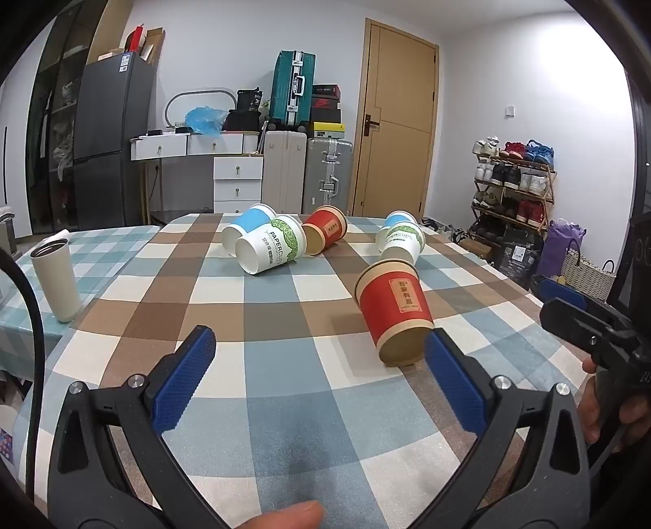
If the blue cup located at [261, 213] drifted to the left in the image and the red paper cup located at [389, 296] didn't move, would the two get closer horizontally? No
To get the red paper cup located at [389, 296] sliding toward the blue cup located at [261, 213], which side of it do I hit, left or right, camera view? Right
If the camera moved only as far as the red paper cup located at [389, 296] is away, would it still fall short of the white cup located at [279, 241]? Yes
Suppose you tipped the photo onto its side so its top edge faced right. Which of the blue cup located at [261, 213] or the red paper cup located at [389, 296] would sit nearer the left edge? The red paper cup
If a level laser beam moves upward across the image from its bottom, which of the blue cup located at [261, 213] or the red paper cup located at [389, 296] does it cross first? The red paper cup
